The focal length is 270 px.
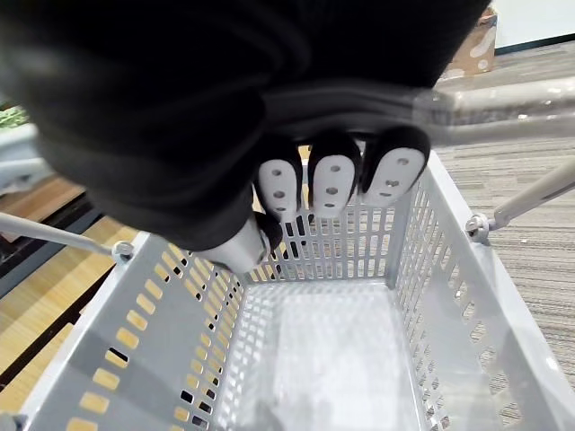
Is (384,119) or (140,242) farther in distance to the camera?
(140,242)

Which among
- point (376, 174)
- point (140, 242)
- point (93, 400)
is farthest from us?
point (140, 242)

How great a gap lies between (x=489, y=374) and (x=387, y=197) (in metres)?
0.106

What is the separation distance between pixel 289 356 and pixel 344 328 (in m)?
0.076

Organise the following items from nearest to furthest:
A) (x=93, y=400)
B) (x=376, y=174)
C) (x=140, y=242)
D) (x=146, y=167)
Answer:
(x=146, y=167) → (x=376, y=174) → (x=93, y=400) → (x=140, y=242)

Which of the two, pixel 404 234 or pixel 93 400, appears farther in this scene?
pixel 404 234

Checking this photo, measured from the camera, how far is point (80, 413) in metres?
0.150

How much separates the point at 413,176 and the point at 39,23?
90 mm

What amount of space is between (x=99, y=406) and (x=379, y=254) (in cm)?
31.7

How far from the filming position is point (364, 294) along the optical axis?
1.195 feet

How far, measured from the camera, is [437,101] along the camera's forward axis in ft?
0.219

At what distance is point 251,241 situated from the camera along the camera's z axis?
0.319 ft

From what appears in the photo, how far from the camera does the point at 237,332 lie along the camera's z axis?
365mm

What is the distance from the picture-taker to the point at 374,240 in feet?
1.202

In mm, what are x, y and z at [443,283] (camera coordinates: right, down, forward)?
(109, 38, 182)

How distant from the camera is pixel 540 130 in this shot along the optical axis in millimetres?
67

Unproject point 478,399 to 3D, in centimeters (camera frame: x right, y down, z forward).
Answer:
(10.4, 9.1, 14.1)

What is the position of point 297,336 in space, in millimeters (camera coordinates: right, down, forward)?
(23, 141, 348)

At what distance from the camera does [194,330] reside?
0.912ft

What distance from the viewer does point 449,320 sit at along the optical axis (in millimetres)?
172

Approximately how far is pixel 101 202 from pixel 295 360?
320mm

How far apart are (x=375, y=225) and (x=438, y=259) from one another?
0.543ft
